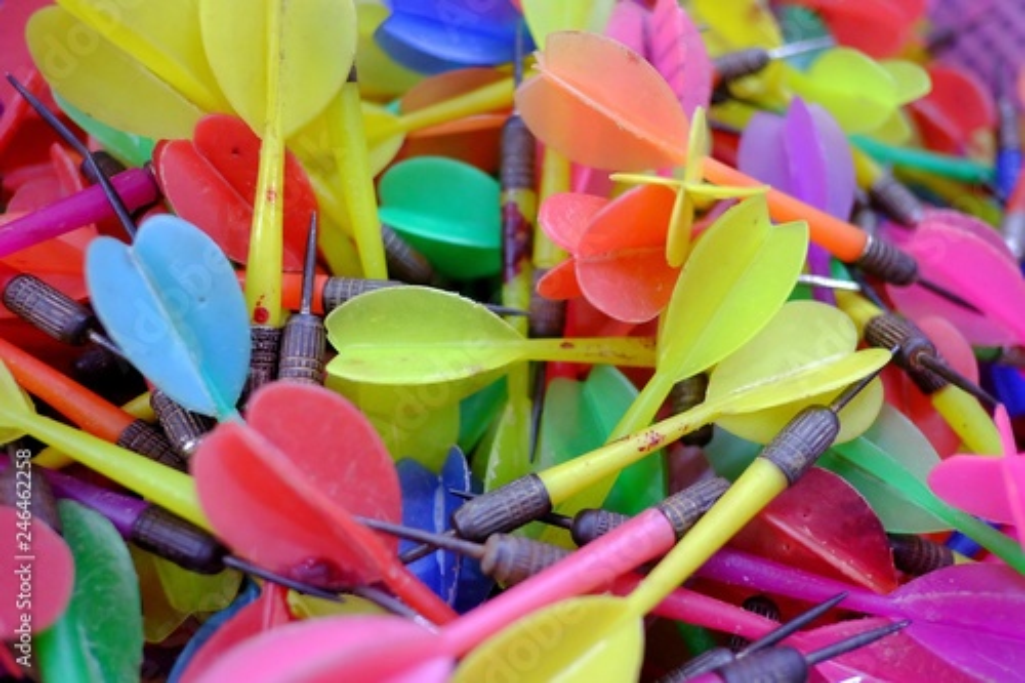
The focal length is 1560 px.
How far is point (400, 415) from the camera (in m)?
0.347
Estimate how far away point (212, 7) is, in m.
0.342
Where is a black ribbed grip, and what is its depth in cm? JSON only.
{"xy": [503, 509], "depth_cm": 30.3}
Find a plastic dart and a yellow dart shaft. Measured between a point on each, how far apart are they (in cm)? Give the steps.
Plastic dart: pixel (661, 150), depth ≈ 35.2 cm
Yellow dart shaft: pixel (712, 532), depth ≈ 30.4 cm
Difference in the image plane ≈ 8.0 cm
Depth difference = 35.2 − 30.4 = 4.8 cm
Distance = √(difference in the image plane² + depth difference²) = √(8.0² + 4.8²) = 9.3 cm
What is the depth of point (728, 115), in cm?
43.9
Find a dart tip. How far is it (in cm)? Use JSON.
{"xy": [281, 579], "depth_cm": 28.9}
